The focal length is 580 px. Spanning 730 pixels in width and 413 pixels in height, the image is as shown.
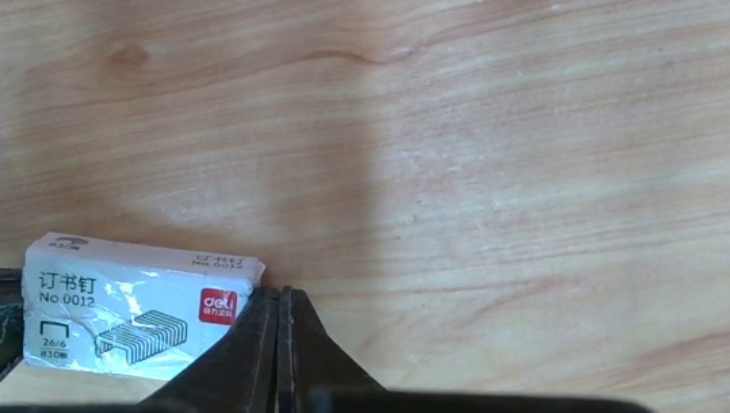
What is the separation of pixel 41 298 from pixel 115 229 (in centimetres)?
2.5

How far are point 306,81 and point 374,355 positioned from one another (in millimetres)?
73

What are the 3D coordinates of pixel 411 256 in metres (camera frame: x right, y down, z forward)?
(0.011, 0.013, 0.149)

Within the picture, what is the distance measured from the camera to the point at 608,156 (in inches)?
5.73

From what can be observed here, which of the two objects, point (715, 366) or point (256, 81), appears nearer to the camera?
point (256, 81)

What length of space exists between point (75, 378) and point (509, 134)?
13.2 centimetres

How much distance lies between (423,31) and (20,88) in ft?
0.32

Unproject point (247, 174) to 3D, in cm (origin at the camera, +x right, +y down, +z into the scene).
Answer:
(-2.9, -0.8, 14.2)

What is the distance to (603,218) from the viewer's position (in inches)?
5.86

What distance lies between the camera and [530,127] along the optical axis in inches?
5.63

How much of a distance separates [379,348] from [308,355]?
0.06 meters

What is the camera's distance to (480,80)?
14.0 centimetres

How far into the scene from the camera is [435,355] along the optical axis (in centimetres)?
15.5

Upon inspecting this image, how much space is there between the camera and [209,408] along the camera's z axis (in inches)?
2.85

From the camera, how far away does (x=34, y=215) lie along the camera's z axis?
5.56 inches

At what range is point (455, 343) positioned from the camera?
0.507 feet

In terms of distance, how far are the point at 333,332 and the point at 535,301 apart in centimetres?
5.1

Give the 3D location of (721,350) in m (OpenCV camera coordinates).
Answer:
(0.088, 0.036, 0.158)

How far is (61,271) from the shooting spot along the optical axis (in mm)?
128
